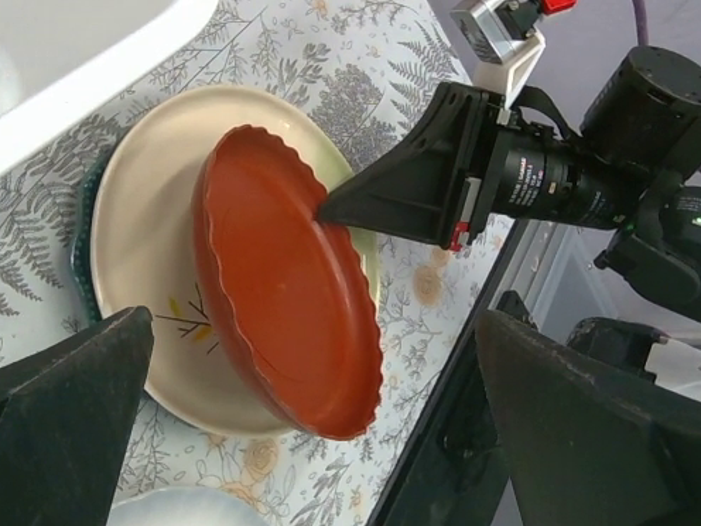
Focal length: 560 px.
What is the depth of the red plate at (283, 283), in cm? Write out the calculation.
Actual size ≈ 17.5 cm
Opposite edges: (235, 129), (331, 437)
Size in pixels = sqrt((331 - 235)^2 + (437 - 129)^2) = 323 px
Distance from the camera = focal length * actual size / size in pixels = 560 * 17.5 / 323 = 30.3 cm
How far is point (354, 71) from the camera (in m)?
0.475
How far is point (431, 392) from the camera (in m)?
0.497
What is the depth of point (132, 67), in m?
0.156
